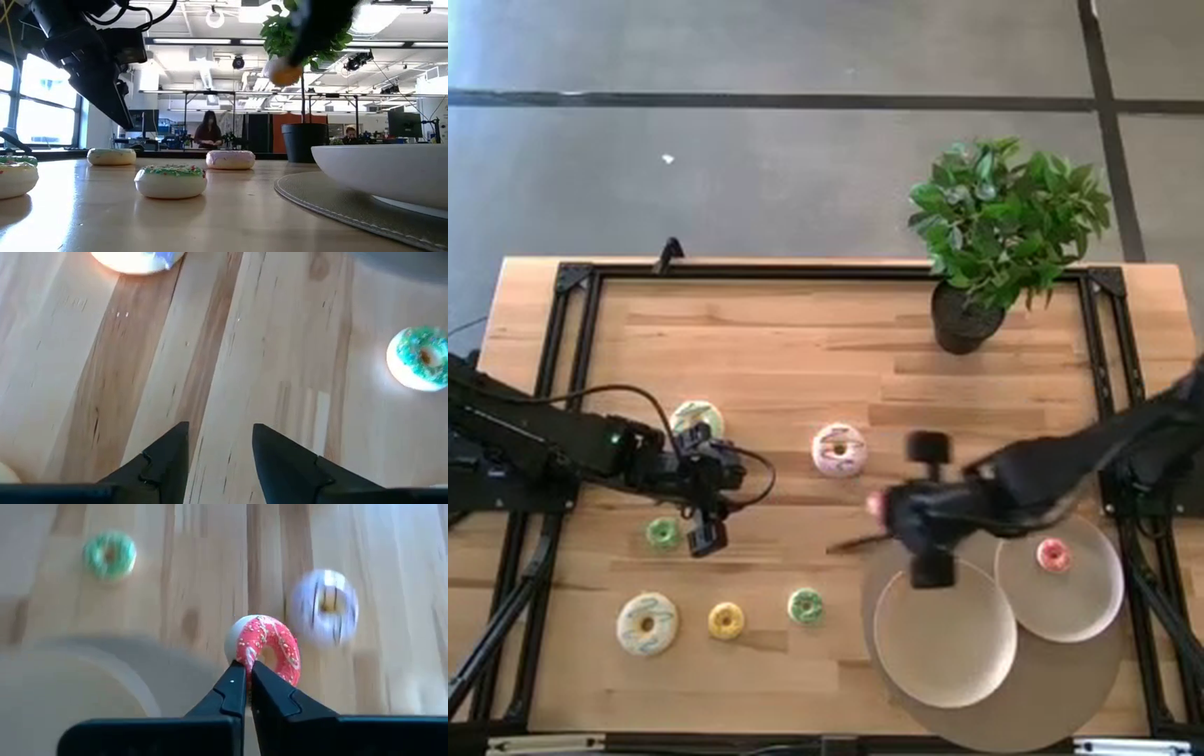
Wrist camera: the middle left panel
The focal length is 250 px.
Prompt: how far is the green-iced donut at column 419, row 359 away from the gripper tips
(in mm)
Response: The green-iced donut at column 419, row 359 is 175 millimeters away.

